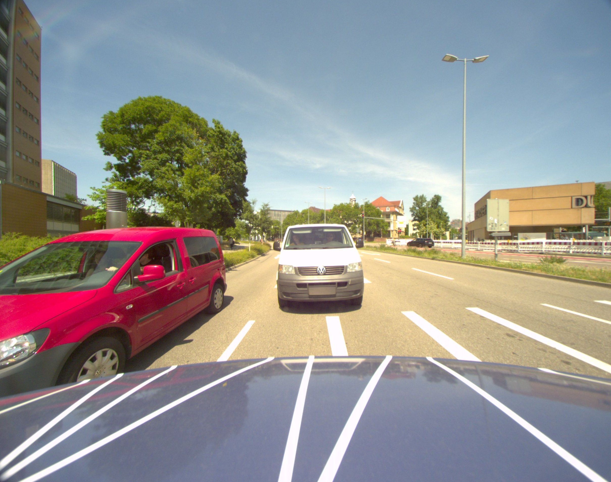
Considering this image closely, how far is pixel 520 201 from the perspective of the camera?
27547 millimetres

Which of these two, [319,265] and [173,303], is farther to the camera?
[319,265]

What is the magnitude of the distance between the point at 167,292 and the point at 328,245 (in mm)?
3823

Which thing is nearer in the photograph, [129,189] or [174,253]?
[174,253]

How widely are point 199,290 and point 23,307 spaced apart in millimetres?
2046

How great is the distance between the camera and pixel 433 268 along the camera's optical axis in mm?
11552

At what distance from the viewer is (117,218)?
44.1 ft

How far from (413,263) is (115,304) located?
14232 mm

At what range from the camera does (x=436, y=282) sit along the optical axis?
7930 millimetres

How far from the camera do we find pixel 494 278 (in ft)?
27.4

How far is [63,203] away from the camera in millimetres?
20997

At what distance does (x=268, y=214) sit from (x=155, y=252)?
98.3ft

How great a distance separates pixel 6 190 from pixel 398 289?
77.6 ft

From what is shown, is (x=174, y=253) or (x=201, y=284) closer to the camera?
(x=174, y=253)

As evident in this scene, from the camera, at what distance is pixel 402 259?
1648 centimetres

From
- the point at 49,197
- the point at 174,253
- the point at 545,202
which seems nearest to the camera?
the point at 174,253

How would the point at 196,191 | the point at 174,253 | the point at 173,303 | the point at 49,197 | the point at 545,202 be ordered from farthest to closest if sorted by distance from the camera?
the point at 545,202
the point at 49,197
the point at 196,191
the point at 174,253
the point at 173,303

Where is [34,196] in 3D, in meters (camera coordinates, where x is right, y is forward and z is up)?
(-19.89, 17.47, 3.26)

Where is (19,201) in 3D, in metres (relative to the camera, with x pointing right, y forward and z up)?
(-19.27, 16.06, 2.69)

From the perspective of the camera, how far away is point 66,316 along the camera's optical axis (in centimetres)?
220

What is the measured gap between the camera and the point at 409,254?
18603mm

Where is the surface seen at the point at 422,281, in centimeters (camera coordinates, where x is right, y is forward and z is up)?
(435, 833, -149)

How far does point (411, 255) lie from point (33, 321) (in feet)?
61.6
